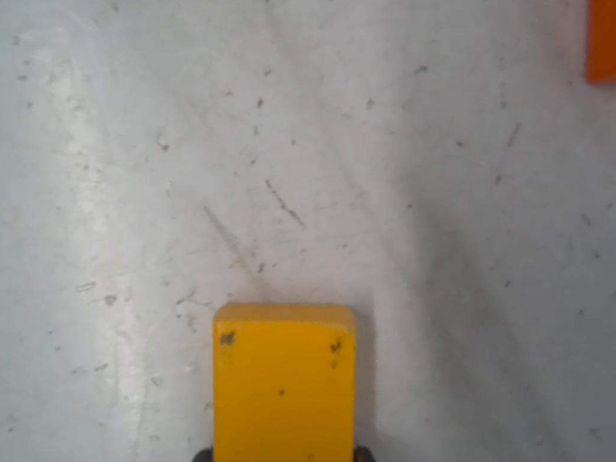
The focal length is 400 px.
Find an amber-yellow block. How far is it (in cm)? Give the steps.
Position in the image: (283, 349)
Endpoints: (214, 452), (352, 452)
Size in pixels = 352 - 214 = 138 px
True size ≈ 2.8 cm
Depth = focal length × true size / size in pixels = 400 × 2.8 / 138 = 8.1 cm
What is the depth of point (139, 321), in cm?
9.4
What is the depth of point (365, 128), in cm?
9.0
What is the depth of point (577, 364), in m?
0.10
